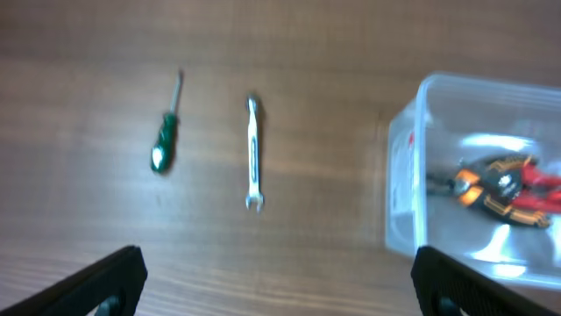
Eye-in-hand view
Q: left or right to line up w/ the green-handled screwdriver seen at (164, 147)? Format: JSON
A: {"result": "left"}
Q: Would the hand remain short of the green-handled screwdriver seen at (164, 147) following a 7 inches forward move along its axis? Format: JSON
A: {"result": true}
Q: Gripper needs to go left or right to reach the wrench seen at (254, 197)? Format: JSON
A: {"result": "left"}
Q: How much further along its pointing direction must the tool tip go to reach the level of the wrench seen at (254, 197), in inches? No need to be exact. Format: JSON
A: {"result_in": 8}
